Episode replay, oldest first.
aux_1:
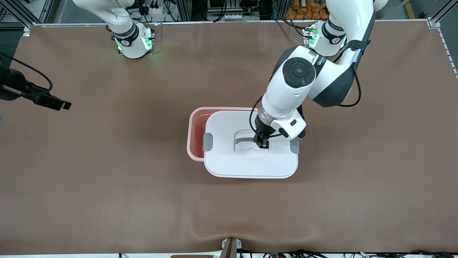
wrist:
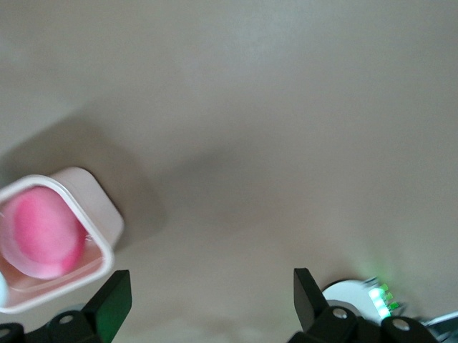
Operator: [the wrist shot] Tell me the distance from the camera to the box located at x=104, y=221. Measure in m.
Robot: 0.566
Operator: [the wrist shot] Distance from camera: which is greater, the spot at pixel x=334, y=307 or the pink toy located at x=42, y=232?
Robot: pink toy located at x=42, y=232
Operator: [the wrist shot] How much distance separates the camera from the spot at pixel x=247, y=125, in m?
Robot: 0.590
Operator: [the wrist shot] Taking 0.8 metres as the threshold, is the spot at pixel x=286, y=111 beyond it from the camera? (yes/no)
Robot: No.
